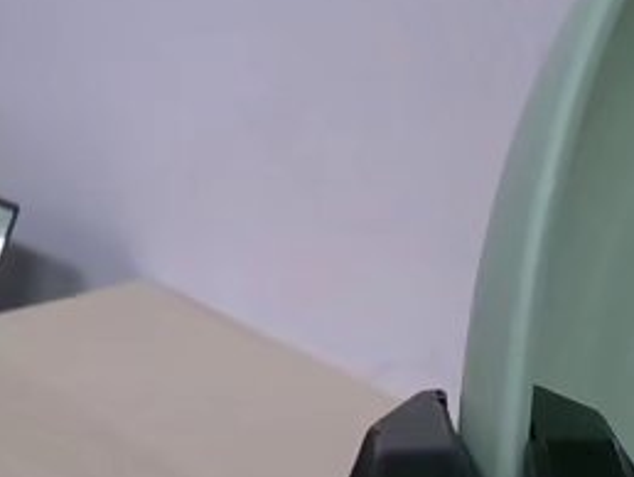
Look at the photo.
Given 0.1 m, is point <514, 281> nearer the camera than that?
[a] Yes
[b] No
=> a
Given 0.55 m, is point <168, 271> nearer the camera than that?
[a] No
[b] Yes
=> a
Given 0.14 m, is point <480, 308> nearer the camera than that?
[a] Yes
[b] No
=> a
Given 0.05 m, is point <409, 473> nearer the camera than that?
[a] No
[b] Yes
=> a
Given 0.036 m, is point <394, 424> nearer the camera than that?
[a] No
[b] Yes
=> a
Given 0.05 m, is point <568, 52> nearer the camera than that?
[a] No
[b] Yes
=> a
